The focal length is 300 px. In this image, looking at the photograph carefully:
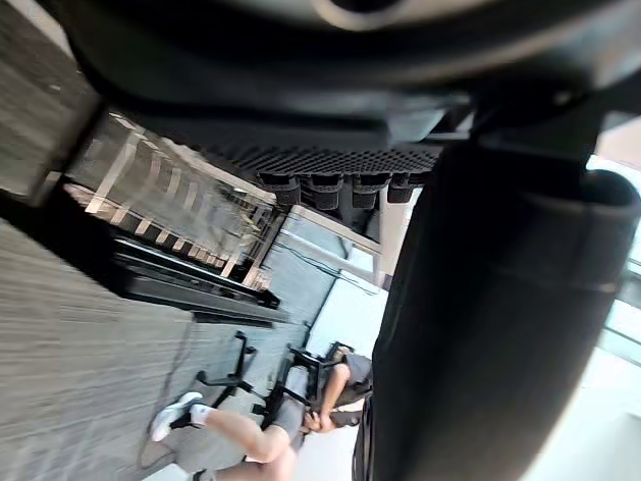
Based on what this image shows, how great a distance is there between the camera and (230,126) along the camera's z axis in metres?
0.055

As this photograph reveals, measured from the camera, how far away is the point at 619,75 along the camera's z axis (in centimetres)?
3.9

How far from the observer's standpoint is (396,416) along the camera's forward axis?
0.192 feet

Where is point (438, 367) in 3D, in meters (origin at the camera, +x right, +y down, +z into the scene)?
(0.021, 0.022, 0.051)

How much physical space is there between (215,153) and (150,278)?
0.278m

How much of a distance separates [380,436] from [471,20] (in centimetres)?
7.4

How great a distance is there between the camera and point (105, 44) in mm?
45

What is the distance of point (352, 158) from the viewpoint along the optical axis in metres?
0.072

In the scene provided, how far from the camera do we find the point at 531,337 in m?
0.044

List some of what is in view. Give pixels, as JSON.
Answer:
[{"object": "person", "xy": [288, 417]}]

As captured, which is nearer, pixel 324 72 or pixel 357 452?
pixel 324 72

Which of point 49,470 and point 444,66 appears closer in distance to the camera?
point 444,66

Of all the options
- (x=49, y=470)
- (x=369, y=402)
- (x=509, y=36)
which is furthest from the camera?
(x=49, y=470)

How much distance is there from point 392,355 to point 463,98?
47 mm

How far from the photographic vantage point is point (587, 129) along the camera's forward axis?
0.137 feet

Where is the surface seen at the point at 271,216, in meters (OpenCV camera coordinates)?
(-0.122, -0.060, 0.777)

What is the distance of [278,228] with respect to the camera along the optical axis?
2.599ft

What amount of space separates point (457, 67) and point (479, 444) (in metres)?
0.063
